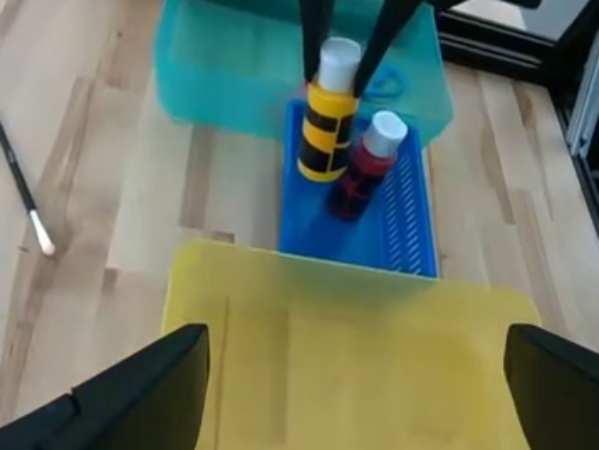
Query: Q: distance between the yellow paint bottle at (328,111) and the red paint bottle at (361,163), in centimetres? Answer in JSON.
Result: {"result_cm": 7.0}
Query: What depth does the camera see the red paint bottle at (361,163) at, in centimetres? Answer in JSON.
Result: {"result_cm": 40.4}
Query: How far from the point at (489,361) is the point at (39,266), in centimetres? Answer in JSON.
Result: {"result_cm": 33.5}
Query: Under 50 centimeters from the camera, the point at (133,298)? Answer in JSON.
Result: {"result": true}
